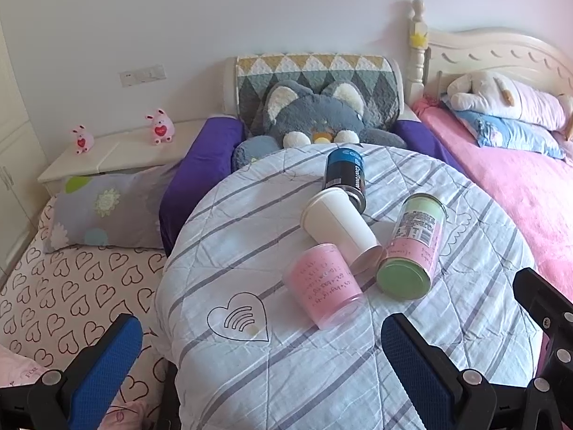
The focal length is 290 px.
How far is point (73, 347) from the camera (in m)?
0.73
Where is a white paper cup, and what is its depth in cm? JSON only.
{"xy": [338, 221], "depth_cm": 32.3}
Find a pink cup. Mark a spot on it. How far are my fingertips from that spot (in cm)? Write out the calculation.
Where the fingertips would meet: pixel (259, 308), depth ≈ 13.1 cm
Pink cup: pixel (322, 285), depth ≈ 26.7 cm
Ahead = object depth - fingertip depth = 26.7 - 13.1 = 13.6 cm
Right of the fingertips ≈ 6.0 cm
Down from the fingertips ≈ 1.5 cm
Distance = √(ahead² + right² + down²) = √(13.6² + 6.0² + 1.5²) = 14.9 cm
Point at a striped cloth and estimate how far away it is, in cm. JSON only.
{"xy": [313, 393], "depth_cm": 23.7}
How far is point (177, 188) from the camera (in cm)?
76.0
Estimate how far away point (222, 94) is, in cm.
109.3
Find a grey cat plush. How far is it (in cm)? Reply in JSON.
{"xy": [317, 121], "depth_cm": 95.9}
